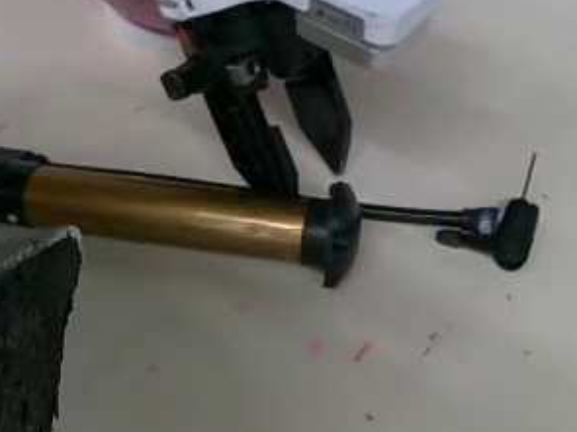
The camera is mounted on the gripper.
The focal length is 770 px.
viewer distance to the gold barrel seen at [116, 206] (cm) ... 33
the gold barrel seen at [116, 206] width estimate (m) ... 0.03
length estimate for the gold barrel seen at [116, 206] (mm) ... 124
